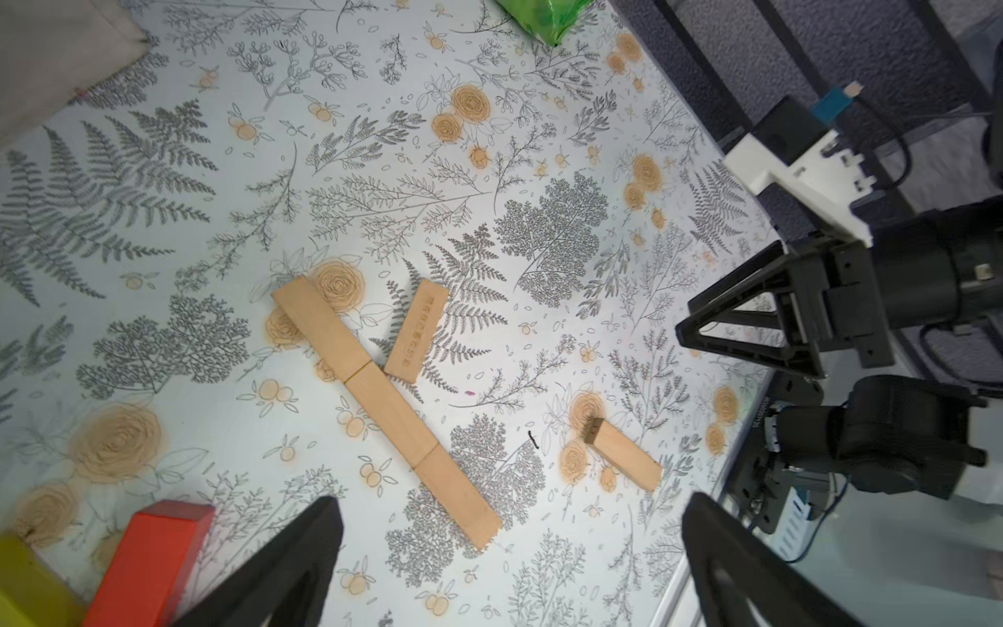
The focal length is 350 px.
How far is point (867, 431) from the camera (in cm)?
31.1
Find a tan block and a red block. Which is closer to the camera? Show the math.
Tan block: at (436, 471), depth: about 25.3 cm
Red block: at (148, 573), depth: about 17.9 cm
Comparison: 17.9 < 25.3
Closer: red block
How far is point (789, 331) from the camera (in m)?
0.211
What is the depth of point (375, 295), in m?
0.277
